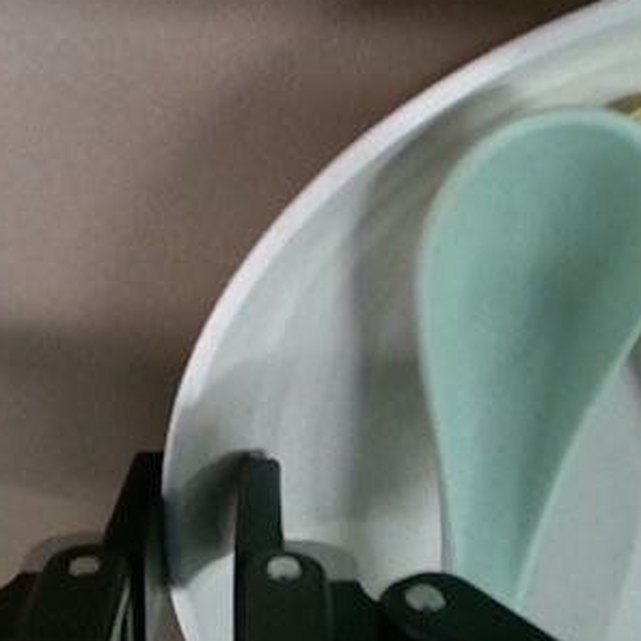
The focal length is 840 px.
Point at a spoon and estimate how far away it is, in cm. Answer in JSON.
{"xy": [549, 232], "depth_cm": 13.1}
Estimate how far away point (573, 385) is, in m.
0.138
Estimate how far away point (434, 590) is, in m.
0.111
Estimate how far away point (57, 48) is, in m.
0.131
